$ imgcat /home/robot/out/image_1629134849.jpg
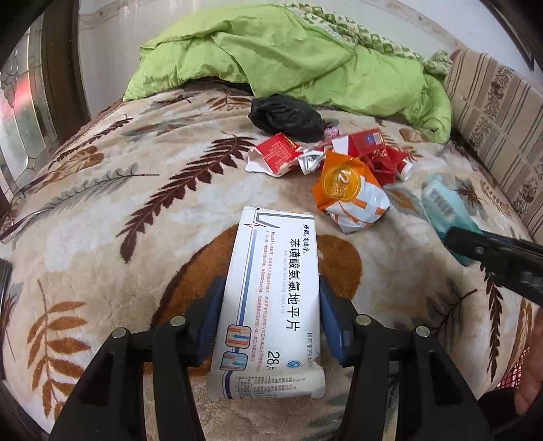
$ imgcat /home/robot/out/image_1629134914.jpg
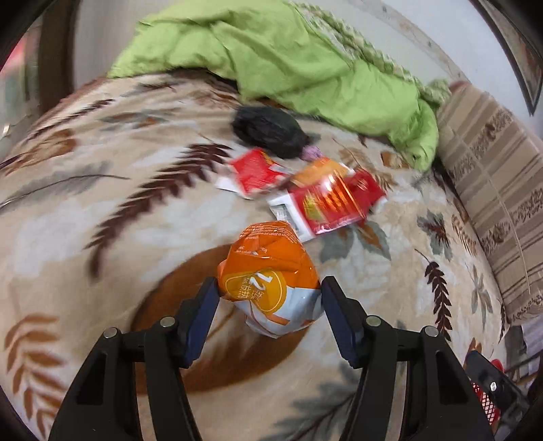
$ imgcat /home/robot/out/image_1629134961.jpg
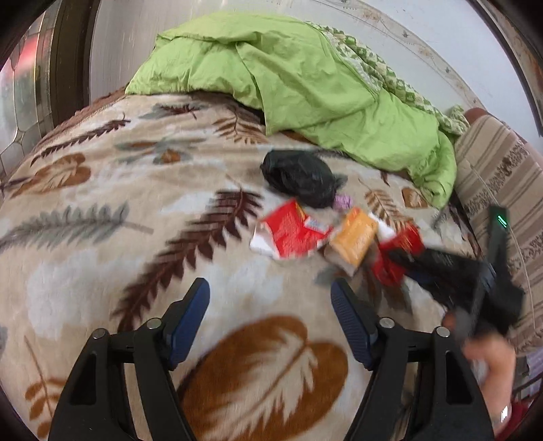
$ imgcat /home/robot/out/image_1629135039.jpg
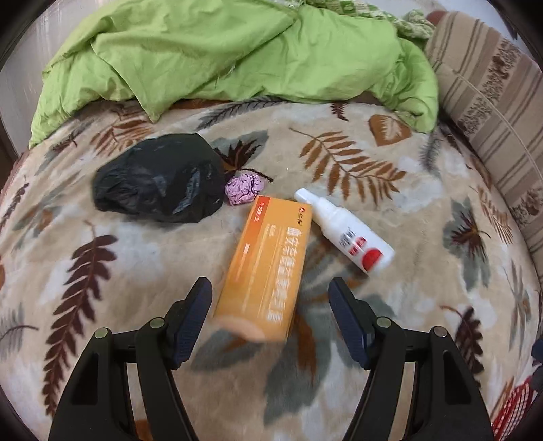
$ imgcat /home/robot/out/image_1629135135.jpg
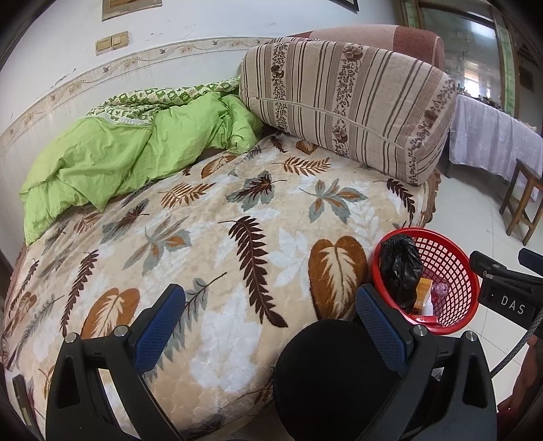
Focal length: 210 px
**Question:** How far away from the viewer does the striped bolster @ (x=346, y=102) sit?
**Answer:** 47.4 cm

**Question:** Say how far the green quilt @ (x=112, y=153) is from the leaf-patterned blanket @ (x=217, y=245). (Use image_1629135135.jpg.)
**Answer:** 54.7 cm

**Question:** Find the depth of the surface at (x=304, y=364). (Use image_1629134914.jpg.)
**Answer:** 13.1 cm

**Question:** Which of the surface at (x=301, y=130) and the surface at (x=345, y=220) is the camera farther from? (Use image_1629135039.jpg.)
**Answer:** the surface at (x=301, y=130)

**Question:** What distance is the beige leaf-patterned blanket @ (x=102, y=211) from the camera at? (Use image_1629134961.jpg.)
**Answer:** 18.0 cm

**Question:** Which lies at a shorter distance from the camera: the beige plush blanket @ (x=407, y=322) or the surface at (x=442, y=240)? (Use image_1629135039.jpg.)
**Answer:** the beige plush blanket @ (x=407, y=322)

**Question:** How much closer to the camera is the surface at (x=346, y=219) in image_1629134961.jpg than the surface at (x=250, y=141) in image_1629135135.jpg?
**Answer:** 44.6 cm

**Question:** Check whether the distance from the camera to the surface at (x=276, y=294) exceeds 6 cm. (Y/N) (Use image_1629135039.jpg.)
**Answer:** Y

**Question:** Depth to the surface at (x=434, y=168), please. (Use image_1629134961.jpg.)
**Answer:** 54.4 cm

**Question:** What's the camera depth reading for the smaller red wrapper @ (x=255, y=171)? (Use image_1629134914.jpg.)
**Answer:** 24.4 cm

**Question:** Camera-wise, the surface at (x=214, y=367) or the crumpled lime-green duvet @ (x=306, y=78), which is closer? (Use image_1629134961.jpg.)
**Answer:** the surface at (x=214, y=367)

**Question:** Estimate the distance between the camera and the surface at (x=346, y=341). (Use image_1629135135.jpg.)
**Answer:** 16.5 cm

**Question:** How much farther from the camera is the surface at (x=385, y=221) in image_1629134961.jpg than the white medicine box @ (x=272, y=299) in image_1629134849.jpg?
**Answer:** 23.8 cm

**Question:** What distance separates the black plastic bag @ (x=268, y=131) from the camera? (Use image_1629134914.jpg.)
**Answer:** 25.7 cm

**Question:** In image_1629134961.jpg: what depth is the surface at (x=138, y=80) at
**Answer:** 39.2 cm

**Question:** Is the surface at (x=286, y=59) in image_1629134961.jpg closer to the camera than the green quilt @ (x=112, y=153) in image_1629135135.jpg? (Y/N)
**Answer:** Y

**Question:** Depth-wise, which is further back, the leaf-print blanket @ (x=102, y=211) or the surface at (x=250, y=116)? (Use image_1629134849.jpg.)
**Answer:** the surface at (x=250, y=116)

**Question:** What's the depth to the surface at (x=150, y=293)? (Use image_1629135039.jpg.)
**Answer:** 13.5 cm

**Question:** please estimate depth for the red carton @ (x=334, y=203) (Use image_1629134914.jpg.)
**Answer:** 23.5 cm

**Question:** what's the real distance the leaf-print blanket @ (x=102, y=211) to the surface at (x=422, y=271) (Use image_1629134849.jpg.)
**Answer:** 32.5 cm

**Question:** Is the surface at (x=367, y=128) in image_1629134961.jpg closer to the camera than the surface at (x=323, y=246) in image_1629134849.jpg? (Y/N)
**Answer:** N

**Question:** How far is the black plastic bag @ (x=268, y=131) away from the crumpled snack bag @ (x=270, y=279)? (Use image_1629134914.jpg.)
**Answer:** 21.7 cm

